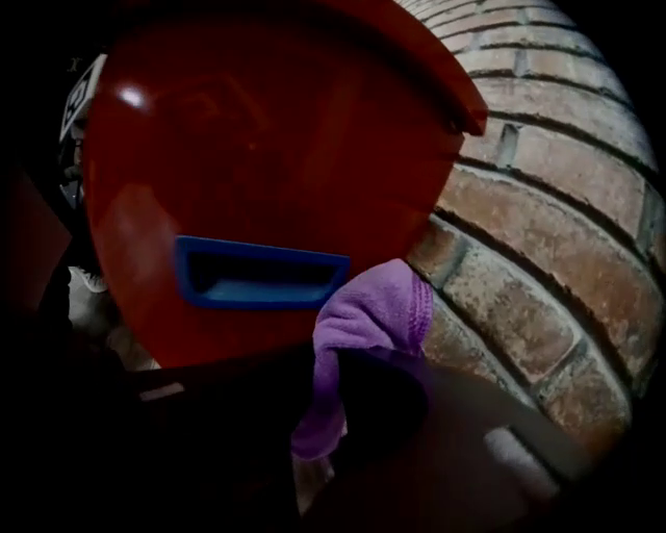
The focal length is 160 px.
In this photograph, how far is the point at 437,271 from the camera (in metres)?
0.12

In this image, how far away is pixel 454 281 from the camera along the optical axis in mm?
108

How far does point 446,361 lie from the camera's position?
0.10m

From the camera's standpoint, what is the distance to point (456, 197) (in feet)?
0.36

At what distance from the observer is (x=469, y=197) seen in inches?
3.84

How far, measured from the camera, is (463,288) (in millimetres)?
101

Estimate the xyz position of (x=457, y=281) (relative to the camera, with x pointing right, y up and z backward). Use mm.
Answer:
(103, -13, -106)

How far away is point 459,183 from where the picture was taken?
0.345 ft

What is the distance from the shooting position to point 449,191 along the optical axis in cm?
11.5

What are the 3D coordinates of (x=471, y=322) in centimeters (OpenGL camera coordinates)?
(10.8, -4.4, -9.1)

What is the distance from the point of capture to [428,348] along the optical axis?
118mm

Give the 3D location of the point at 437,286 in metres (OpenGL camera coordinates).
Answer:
(0.094, -0.019, -0.120)
